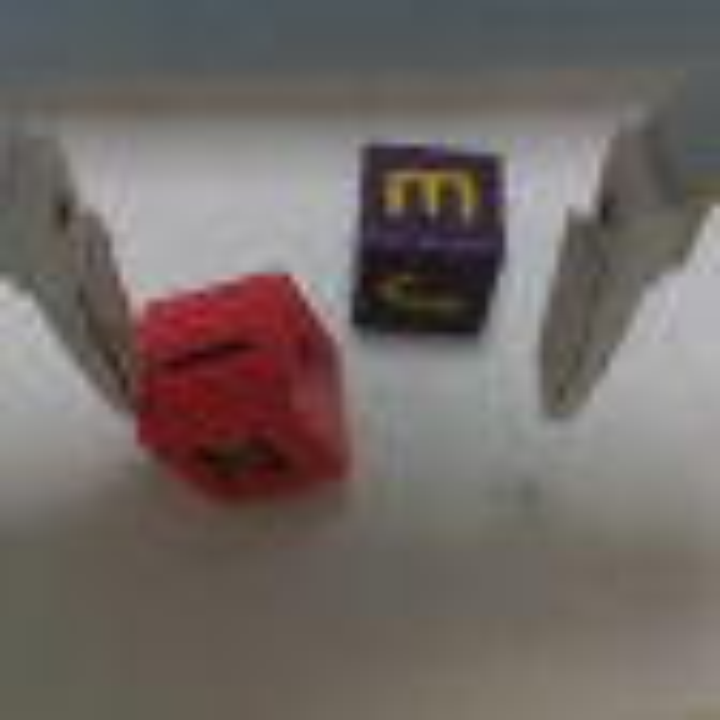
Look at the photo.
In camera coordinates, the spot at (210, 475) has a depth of 19 cm.
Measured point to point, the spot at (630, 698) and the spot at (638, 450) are 6 cm apart.
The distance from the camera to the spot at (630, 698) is 19 cm.
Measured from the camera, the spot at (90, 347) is 17 cm away.
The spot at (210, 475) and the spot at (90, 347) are 4 cm apart.
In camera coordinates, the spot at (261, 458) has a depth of 19 cm.
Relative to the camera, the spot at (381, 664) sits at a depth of 19 cm.
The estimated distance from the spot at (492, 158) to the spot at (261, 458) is 10 cm.
